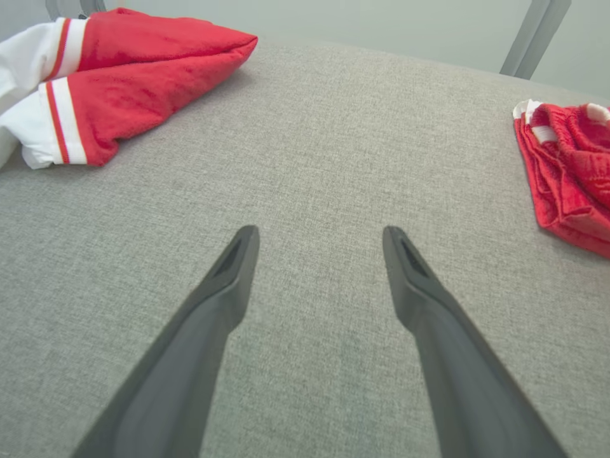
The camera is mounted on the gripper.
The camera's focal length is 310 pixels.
### What distance separates the spot at pixel (7, 75) from the camera?
18.5 centimetres.

### Please report the distance between the lens and the spot at pixel (67, 162).
18.7 centimetres.

### How far back from the lens is the spot at pixel (40, 408)?
12.9 centimetres.

### Compare the depth of the spot at pixel (303, 353) and the spot at pixel (555, 100); which is closer to the camera?
The spot at pixel (303, 353).

### What's the distance from my viewpoint to the spot at pixel (114, 51)?
21.0 centimetres.

### the depth at the spot at pixel (361, 289)?
15.9 centimetres.

### how far is it the spot at pixel (303, 353) to the spot at pixel (7, 75)
24.5 centimetres.

